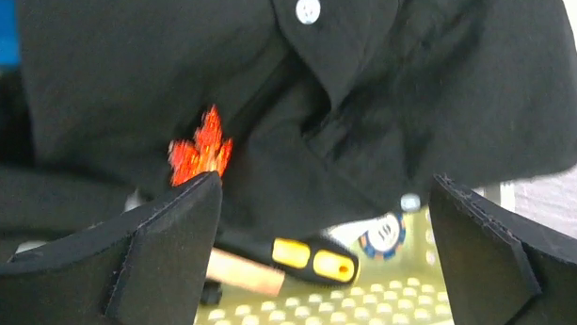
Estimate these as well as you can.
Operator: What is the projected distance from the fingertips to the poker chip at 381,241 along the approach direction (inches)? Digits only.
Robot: 1.7
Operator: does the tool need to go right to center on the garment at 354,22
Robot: Yes
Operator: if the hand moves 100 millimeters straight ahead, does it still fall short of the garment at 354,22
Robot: No
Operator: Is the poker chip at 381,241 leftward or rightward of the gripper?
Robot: right
